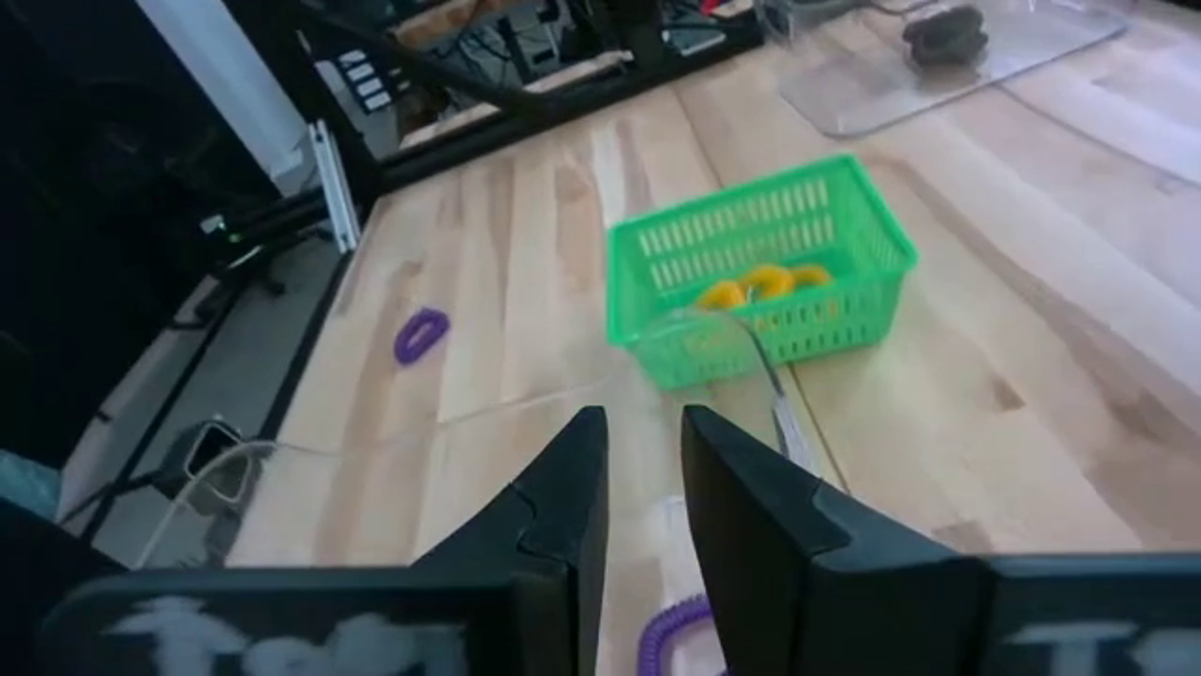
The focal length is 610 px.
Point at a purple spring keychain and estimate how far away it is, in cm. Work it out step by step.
Pixel: (426, 325)
Edge pixels: (397, 357), (442, 312)
Size in pixels = sqrt((442 - 397)^2 + (357 - 312)^2) = 64 px
Real size: about 5.0 cm
Depth = focal length * real size / size in pixels = 610 * 5.0 / 64 = 47.7 cm
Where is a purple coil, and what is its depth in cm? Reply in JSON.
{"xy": [689, 611], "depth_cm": 25.6}
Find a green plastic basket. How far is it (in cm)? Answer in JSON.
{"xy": [807, 216], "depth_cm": 37.7}
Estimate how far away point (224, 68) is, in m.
2.96
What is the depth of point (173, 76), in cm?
283.2
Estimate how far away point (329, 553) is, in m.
0.35
